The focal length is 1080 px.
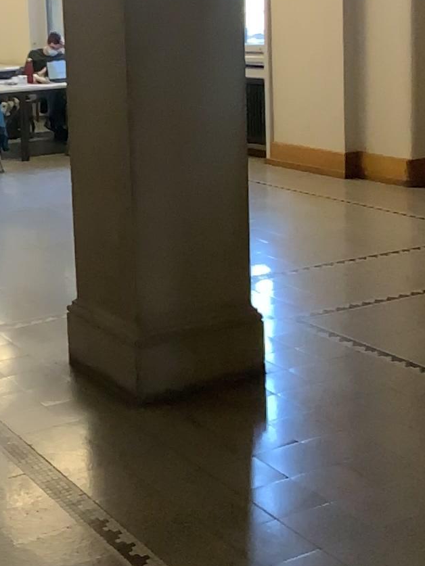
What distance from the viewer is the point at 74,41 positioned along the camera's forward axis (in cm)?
401

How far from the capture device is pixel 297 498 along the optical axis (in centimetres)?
346

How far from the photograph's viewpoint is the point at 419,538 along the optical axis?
322 centimetres

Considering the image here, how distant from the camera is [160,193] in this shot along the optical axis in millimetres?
4149

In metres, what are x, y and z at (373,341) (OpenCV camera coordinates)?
(0.69, 0.24, 4.80)

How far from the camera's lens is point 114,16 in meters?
3.95

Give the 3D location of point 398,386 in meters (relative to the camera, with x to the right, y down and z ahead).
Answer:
(0.71, 0.39, 4.32)

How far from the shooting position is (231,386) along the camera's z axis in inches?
172

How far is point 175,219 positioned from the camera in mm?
4184

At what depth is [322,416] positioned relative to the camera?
4.06 meters

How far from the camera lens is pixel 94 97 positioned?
4.07 m
